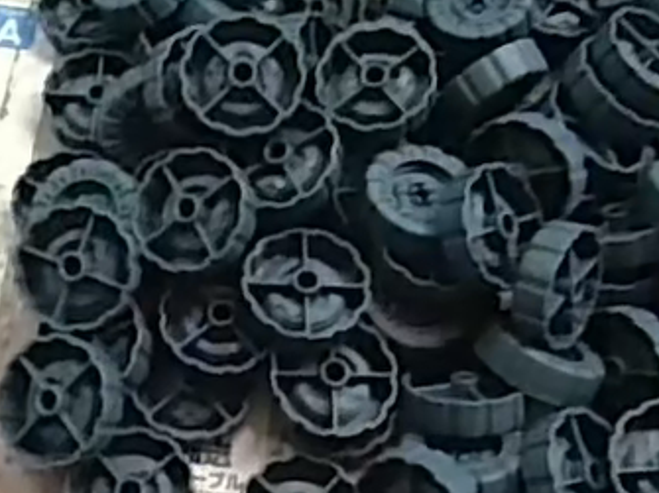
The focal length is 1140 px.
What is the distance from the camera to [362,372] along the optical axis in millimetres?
367

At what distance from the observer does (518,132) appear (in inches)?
14.62

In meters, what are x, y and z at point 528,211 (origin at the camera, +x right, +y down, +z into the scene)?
(0.064, -0.012, 0.372)

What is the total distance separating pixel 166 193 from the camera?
0.363 m

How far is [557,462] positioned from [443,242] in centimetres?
7.4

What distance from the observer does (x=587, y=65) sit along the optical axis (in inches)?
15.05

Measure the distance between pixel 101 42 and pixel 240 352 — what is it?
13.7 cm

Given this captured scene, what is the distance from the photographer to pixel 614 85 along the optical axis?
14.89 inches

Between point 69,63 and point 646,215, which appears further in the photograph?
point 69,63

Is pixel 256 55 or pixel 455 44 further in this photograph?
pixel 455 44

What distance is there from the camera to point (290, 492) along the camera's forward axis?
358mm

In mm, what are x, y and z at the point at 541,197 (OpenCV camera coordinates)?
(68, -16, 371)

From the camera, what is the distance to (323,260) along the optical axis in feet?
1.215

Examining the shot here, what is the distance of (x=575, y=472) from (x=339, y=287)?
9.0 centimetres

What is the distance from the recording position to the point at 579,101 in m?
0.381

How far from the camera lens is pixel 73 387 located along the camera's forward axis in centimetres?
34.6

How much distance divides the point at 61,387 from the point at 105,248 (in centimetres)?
4.5

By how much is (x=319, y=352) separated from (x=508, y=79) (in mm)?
109

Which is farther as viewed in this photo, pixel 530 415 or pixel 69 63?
pixel 69 63

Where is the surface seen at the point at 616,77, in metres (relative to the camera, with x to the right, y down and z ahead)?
(0.095, -0.056, 0.378)

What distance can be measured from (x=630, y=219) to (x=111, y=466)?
0.186 m
